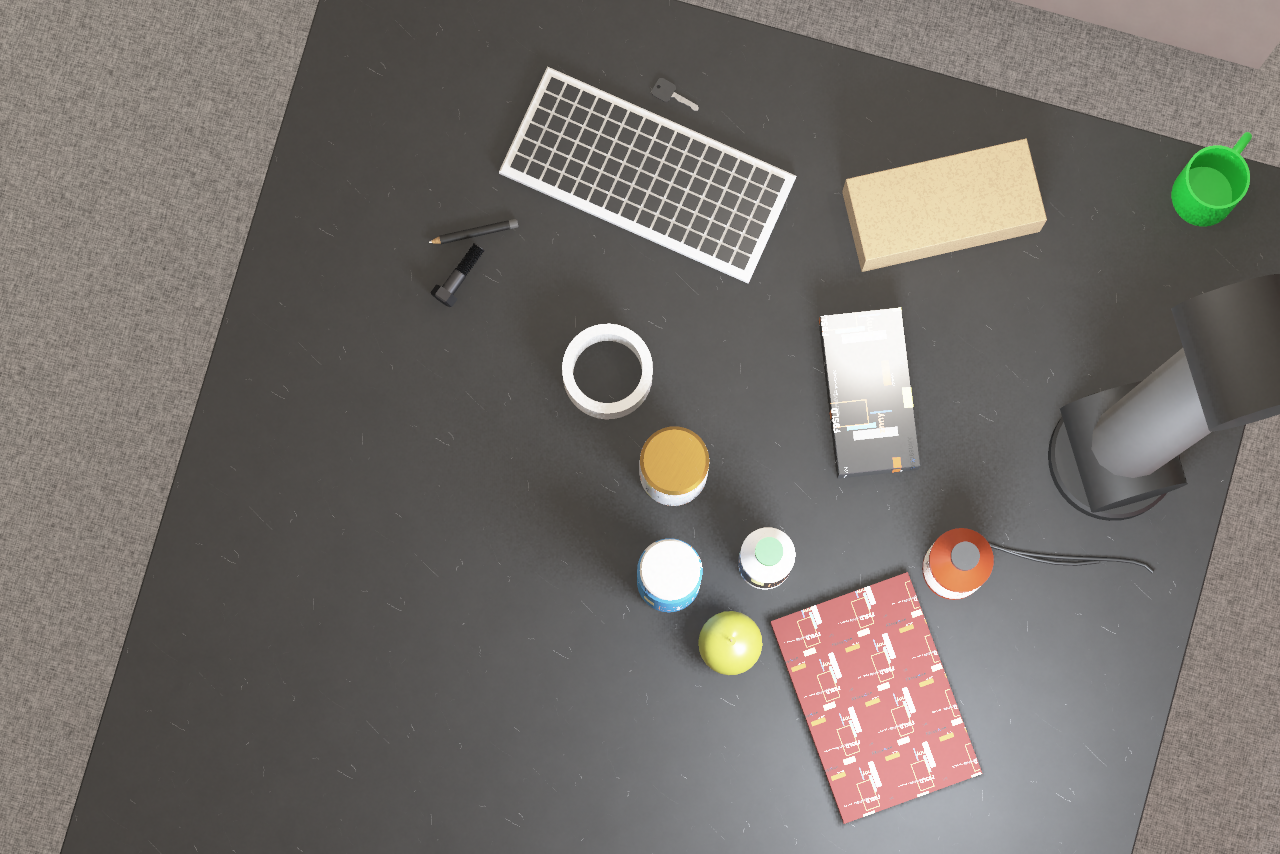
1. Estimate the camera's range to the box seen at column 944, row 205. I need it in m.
3.92m
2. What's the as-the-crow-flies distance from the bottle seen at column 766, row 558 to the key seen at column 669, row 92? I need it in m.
0.55m
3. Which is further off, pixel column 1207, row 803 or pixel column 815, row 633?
Pixel column 1207, row 803
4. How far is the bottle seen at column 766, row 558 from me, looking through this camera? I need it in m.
3.81m
